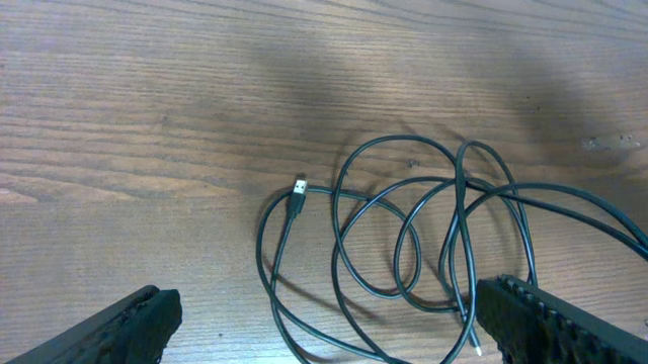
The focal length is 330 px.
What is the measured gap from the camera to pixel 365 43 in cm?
36.2

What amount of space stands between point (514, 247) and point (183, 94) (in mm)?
357

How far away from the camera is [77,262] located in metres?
0.258

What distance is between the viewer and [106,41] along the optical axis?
310 mm

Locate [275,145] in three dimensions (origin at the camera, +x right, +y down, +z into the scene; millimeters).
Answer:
(-48, -36, 313)

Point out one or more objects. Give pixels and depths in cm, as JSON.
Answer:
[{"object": "small plug", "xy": [300, 190], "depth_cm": 29.8}]

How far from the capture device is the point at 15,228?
25.6 cm

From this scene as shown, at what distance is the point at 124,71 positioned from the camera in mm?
306

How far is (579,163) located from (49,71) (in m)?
0.548

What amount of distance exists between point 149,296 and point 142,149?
0.794ft

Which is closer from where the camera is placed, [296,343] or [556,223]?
[296,343]

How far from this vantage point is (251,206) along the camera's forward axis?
0.962 feet

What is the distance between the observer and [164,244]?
27.3 cm

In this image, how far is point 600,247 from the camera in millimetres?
345

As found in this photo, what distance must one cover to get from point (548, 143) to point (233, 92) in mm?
348

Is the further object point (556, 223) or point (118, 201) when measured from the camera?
point (556, 223)

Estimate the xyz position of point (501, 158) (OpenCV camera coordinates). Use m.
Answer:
(0.189, -0.026, 0.353)

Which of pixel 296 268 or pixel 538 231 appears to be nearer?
pixel 296 268
